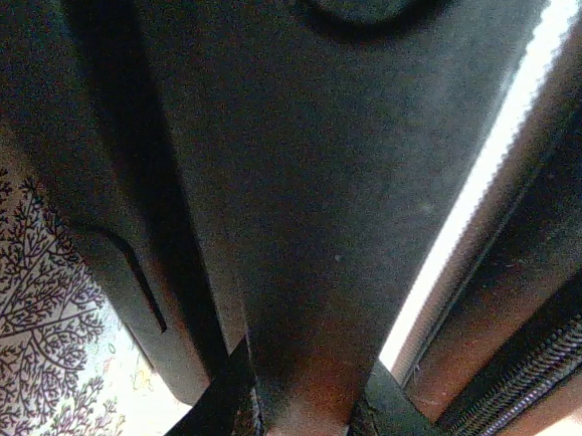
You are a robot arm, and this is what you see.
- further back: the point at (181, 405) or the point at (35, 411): the point at (181, 405)
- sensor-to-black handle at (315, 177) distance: 0.037 m
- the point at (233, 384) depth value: 0.066 m
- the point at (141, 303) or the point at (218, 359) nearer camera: the point at (141, 303)
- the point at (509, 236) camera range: 0.061 m
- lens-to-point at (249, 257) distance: 0.048 m
